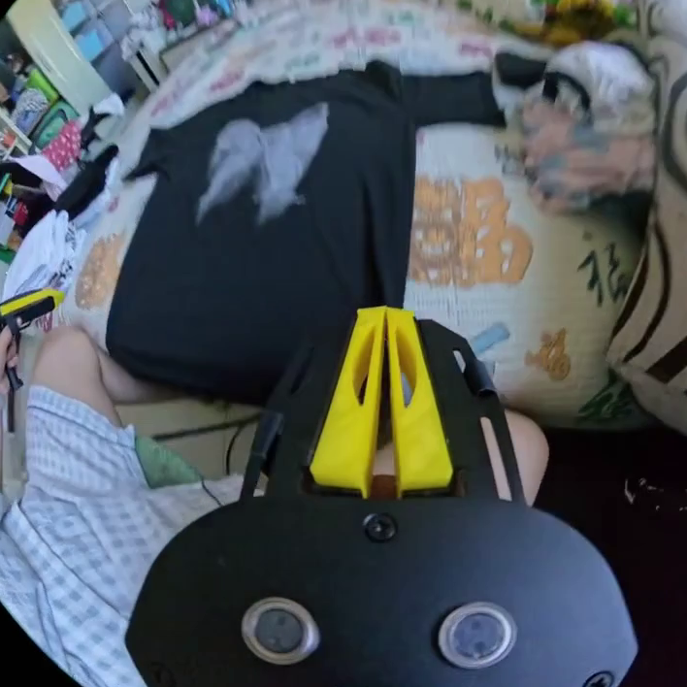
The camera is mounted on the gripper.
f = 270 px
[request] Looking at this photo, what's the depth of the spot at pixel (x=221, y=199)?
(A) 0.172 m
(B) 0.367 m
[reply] B
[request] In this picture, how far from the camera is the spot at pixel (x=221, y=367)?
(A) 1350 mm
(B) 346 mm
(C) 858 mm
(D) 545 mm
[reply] B
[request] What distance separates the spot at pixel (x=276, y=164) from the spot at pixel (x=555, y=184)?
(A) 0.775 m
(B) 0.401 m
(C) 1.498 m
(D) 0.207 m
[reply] B
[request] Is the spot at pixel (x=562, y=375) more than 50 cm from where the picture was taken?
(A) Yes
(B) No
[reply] B
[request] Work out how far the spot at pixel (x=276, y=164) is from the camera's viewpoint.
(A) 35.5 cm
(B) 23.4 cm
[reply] A
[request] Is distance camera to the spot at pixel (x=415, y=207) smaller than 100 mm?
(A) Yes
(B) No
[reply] B
